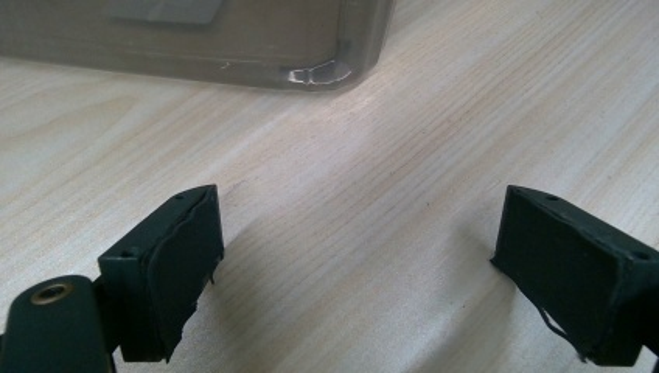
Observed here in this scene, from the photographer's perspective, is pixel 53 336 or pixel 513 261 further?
pixel 513 261

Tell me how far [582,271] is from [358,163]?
0.226 feet

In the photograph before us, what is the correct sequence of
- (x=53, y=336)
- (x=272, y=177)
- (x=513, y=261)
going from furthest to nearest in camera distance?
1. (x=272, y=177)
2. (x=513, y=261)
3. (x=53, y=336)

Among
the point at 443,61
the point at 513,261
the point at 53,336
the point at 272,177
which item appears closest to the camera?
the point at 53,336

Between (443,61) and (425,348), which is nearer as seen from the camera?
(425,348)

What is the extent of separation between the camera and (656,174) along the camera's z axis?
113mm

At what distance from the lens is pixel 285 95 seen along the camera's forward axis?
13.0cm

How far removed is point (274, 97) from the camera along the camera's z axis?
0.130 metres

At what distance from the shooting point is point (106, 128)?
0.123m

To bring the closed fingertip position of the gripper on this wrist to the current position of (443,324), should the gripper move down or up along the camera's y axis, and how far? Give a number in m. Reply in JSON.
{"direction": "down", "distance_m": 0.031}

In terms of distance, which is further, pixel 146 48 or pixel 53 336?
pixel 146 48

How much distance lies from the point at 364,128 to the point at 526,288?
0.071 meters

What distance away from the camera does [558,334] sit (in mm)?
90

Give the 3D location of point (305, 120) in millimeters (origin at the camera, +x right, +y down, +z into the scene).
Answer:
(-8, -24, 124)

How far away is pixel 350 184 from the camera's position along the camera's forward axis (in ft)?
0.368

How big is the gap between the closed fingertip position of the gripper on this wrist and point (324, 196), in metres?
0.013

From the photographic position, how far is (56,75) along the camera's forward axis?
0.446ft

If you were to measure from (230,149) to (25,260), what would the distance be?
69mm

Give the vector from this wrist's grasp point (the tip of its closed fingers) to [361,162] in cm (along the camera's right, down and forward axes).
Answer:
(0.1, -1.5, 0.4)

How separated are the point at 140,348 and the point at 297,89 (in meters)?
0.100

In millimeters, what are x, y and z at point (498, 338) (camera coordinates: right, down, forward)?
(46, 41, 90)

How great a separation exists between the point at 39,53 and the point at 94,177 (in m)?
0.074

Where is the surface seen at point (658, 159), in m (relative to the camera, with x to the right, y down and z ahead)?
(0.114, -0.009, 0.116)

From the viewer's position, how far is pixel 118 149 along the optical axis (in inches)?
4.69

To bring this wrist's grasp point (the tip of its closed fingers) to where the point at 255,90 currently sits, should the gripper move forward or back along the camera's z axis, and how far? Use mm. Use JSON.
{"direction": "forward", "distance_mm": 19}

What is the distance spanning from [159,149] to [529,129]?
0.438ft

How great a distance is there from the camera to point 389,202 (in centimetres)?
10.9
